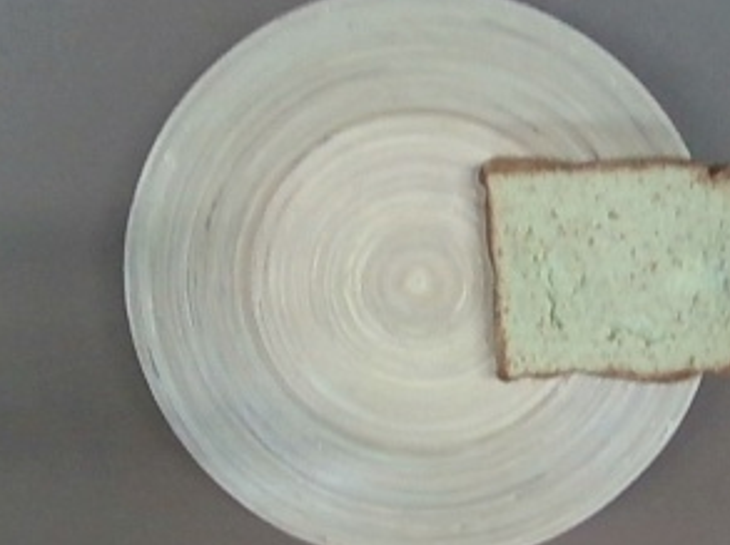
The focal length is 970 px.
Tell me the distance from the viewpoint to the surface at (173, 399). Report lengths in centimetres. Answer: 51.7 centimetres
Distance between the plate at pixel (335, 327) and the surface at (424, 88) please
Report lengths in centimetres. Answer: 13.5 centimetres
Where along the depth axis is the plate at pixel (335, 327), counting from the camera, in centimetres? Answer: 52.7 centimetres
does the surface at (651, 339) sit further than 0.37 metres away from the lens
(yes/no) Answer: yes
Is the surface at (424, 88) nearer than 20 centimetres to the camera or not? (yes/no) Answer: no
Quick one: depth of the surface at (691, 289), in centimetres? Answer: 46.0 centimetres
